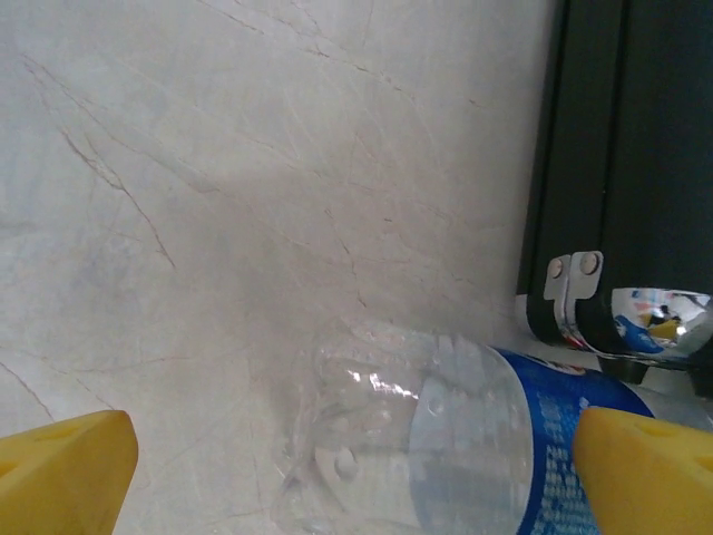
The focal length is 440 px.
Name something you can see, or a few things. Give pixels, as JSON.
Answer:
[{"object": "clear blue-labelled bottle", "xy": [468, 435]}]

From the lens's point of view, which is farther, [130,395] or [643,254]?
[130,395]

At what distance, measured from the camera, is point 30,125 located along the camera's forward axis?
5.10 inches

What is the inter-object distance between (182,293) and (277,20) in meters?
0.098

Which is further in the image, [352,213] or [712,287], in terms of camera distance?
[352,213]

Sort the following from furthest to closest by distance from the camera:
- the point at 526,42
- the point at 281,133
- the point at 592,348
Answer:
1. the point at 526,42
2. the point at 281,133
3. the point at 592,348

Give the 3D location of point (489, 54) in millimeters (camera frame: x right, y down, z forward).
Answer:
(53, -82, 166)

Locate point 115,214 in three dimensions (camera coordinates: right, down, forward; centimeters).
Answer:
(-7.1, -1.7, 13.2)

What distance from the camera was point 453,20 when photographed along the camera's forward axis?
164 millimetres

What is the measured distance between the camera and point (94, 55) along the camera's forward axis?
0.135 metres

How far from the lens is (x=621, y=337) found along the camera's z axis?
10.9 cm

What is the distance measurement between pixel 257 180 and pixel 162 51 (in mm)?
51

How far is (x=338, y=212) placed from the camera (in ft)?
0.483

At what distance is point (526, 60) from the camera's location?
16.8 cm

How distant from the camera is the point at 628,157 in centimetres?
11.3

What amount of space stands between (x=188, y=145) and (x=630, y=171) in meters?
0.128

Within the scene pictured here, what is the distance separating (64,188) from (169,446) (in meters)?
0.083

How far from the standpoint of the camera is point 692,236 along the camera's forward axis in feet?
0.324
